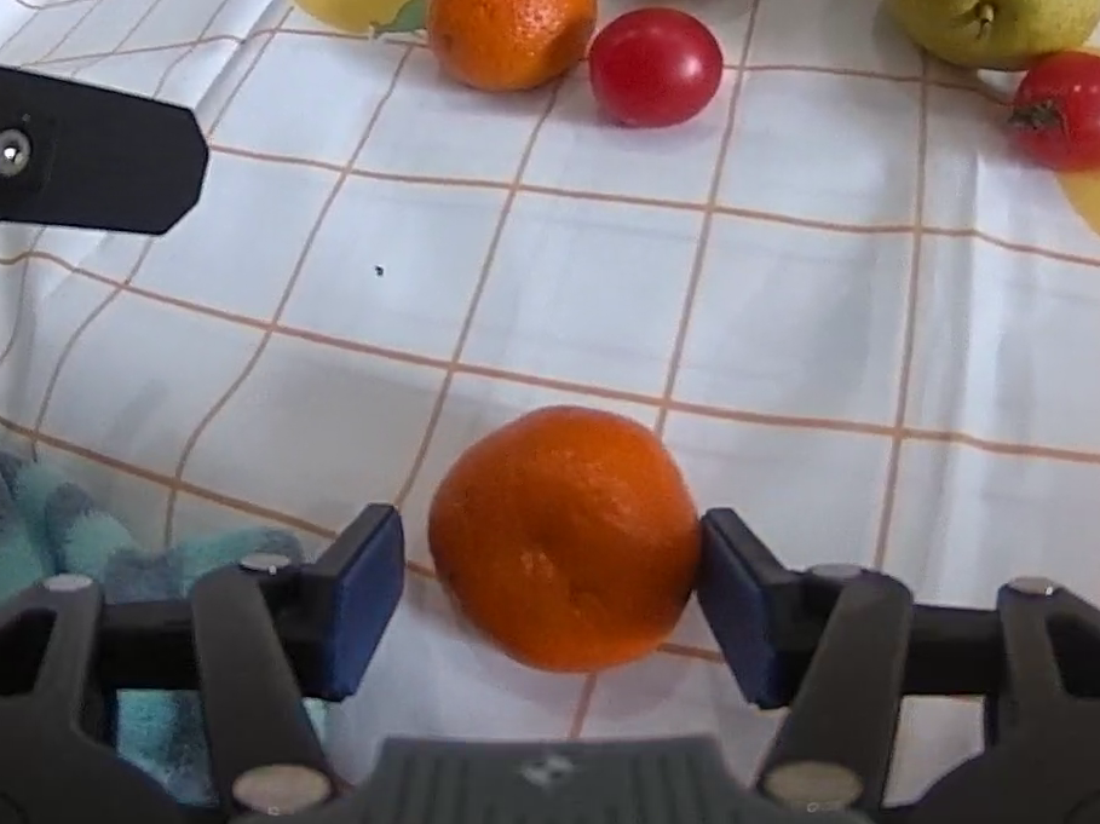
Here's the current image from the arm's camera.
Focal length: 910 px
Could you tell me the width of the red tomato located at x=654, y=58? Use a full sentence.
To fit around the red tomato located at x=654, y=58, the fingers should spread 32 mm.
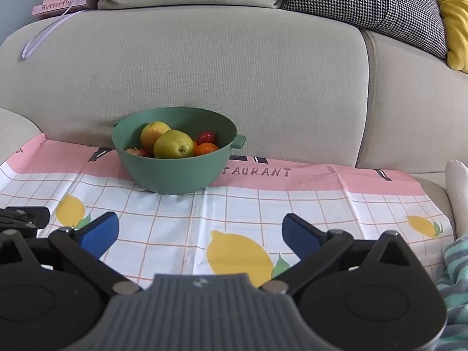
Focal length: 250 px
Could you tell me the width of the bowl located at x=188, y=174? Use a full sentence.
To fit around the bowl located at x=188, y=174, the fingers should spread 172 mm.
